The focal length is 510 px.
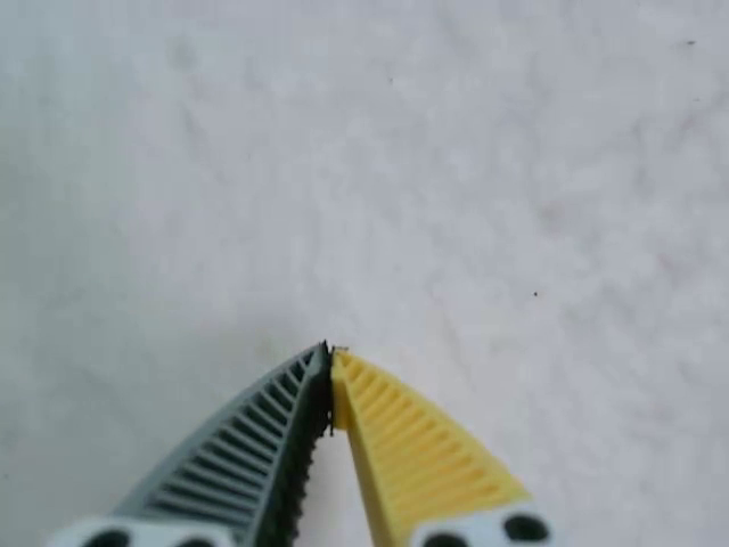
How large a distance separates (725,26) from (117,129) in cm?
19.4

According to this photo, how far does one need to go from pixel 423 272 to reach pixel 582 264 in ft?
0.151

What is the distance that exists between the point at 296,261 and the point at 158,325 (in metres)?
0.045

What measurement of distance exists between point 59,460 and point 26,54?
13.1cm

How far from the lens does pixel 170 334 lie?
151 mm

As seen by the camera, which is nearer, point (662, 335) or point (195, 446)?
point (195, 446)

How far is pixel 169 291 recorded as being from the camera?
15.4 centimetres

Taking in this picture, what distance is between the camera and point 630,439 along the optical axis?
5.53 inches

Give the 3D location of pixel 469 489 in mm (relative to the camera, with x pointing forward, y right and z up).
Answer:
(86, 17, -36)

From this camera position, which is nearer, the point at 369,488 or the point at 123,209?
the point at 369,488

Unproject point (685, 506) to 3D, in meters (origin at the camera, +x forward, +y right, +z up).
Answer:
(0.137, 0.085, -0.061)

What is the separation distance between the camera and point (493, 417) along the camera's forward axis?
0.143m

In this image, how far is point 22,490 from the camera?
14.5 cm

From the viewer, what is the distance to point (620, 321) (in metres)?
0.146

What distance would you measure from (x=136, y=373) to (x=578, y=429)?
0.126 meters

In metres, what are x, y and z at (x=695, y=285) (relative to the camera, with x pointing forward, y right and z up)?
(0.147, 0.094, -0.002)

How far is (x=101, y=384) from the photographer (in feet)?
0.491

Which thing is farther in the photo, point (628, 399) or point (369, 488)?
point (628, 399)

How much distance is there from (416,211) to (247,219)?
0.168 ft

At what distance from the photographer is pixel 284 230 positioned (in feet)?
0.509

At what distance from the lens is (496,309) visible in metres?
0.148
